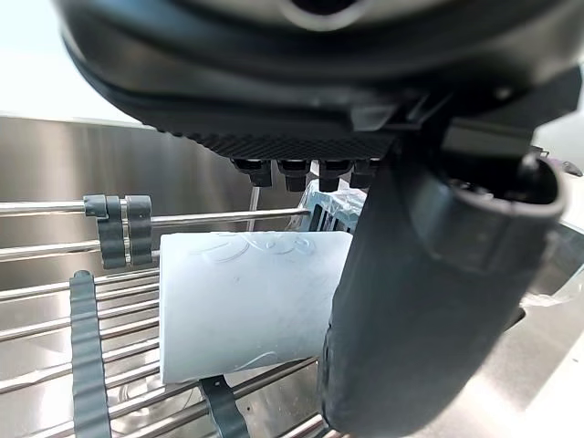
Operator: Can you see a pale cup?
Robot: Yes.
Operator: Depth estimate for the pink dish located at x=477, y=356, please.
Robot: Not in frame.
